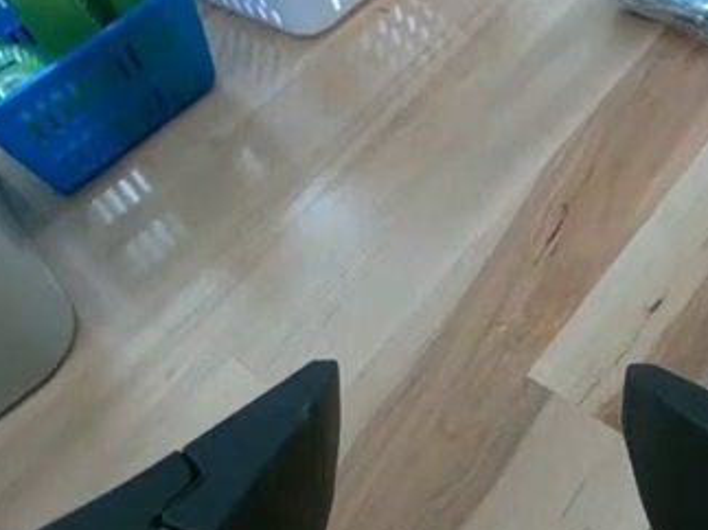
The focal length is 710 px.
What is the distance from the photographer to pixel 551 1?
308mm

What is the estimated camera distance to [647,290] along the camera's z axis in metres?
0.208

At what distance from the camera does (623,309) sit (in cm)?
20.7

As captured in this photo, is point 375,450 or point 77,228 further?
point 77,228

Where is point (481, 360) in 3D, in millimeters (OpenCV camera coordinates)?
(39, 29, 212)

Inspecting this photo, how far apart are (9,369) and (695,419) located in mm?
233

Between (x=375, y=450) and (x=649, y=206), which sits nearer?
(x=375, y=450)

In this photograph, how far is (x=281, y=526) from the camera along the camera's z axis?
77mm

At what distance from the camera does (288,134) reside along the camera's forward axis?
0.307 metres

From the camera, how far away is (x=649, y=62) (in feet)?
0.873

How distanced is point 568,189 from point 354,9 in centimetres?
16.5

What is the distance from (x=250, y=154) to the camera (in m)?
0.306

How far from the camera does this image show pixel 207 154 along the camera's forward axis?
315 mm

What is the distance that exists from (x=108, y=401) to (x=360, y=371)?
0.090 meters

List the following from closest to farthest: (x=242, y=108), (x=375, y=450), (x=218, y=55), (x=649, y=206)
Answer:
(x=375, y=450) → (x=649, y=206) → (x=242, y=108) → (x=218, y=55)

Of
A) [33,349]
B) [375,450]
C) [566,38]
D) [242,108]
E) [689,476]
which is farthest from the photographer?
[242,108]

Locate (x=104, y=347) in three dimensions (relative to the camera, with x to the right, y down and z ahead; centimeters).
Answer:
(-9.0, 3.0, 26.4)

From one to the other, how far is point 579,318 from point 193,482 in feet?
0.539

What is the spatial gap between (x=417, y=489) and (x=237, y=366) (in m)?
0.078

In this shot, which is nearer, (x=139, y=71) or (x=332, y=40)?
(x=139, y=71)

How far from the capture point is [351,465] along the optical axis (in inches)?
8.06

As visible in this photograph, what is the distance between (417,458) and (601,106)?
15.0 cm

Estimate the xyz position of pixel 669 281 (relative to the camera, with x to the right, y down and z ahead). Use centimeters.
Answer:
(9.6, 0.5, 20.7)
